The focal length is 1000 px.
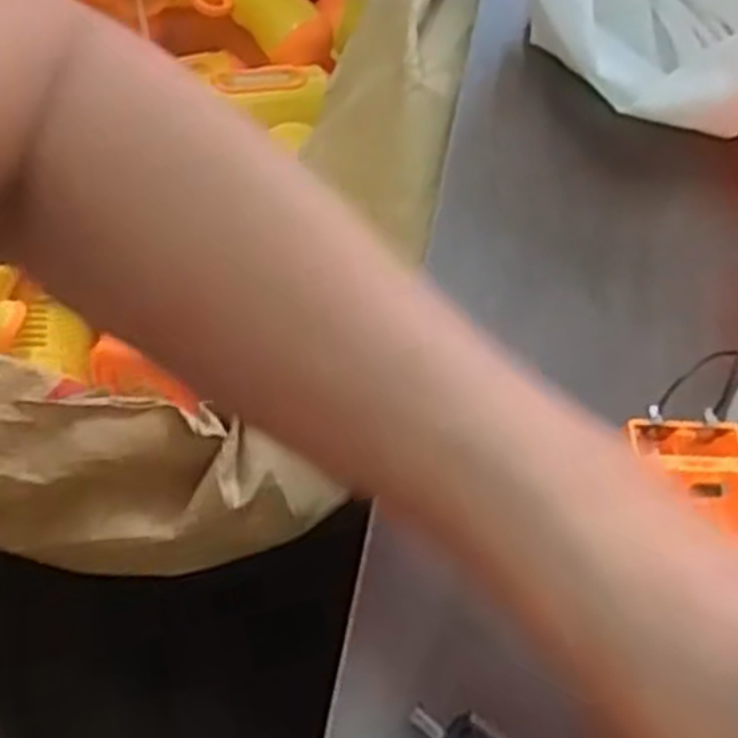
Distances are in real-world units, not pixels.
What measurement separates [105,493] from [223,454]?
0.043m

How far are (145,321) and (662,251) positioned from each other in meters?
0.191

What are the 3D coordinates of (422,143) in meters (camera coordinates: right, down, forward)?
(0.021, -0.090, 0.399)

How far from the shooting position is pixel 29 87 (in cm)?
22.6

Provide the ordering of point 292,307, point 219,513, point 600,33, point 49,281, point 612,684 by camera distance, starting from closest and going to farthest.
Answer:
point 612,684 → point 292,307 → point 49,281 → point 219,513 → point 600,33

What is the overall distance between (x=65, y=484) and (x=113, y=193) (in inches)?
5.24

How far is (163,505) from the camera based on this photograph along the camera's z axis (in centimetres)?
33.9

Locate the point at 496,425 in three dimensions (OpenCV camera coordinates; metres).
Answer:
(0.025, 0.011, 0.207)

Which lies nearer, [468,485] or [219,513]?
[468,485]

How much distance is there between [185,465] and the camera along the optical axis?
338 mm

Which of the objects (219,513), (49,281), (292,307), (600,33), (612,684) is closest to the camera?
(612,684)

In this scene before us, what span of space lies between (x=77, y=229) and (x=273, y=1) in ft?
1.255

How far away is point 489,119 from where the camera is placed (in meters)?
0.378

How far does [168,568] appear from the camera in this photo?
337mm

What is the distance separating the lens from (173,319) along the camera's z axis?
0.840 ft

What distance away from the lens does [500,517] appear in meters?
0.205

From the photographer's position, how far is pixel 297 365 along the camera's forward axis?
0.240 m

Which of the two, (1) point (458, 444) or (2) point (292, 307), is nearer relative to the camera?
(1) point (458, 444)

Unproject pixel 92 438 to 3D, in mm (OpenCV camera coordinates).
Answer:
(-95, 24, 338)

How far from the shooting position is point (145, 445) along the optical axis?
13.29 inches

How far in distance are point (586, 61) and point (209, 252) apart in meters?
0.186

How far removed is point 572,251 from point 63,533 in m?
0.198

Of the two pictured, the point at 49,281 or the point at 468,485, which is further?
the point at 49,281
